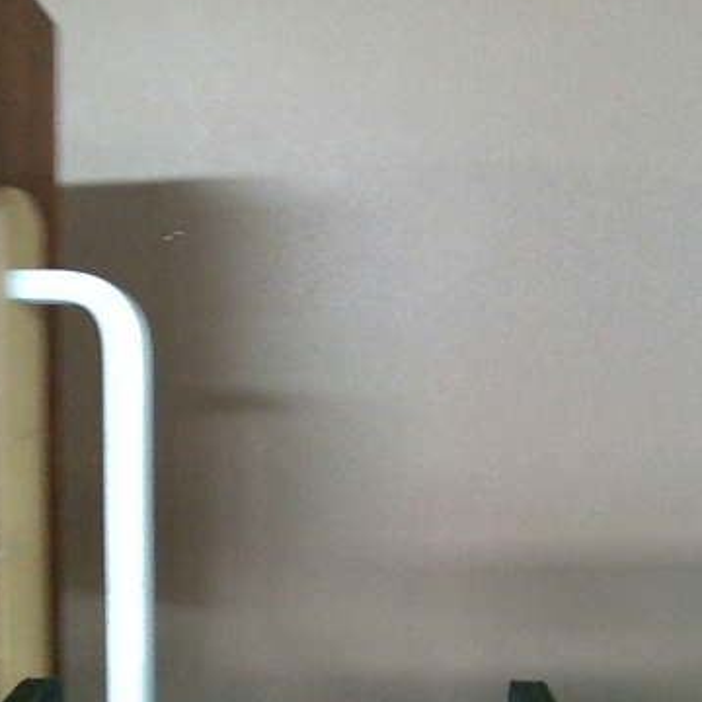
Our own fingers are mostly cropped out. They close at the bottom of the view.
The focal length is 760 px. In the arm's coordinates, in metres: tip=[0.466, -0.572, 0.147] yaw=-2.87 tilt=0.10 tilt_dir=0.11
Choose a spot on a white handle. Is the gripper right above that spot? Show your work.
White handle: pixel (41, 287)
Where the gripper would land: (348, 531)
Error right in the picture ≈ -0.060 m
Error up in the picture ≈ 0.093 m
Picture right, in the arm's axes = (cos(yaw), sin(yaw)) = (cos(-2.87), sin(-2.87)) = (-0.963, -0.268)
Picture up, in the arm's axes = (-sin(yaw), cos(yaw)) = (0.268, -0.963)
Move = error right * picture right + error up * picture up = -0.060 * (-0.963, -0.268) + 0.093 * (0.268, -0.963) = (0.083, -0.073) m
New position = tip + move = (0.466, -0.572) + (0.083, -0.073) = (0.549, -0.645) m
Length of the move = sqrt(0.083^2 + (-0.073)^2) = 0.111 m
Lined up (within 0.02 m)? 0.111 >= 0.02, so no
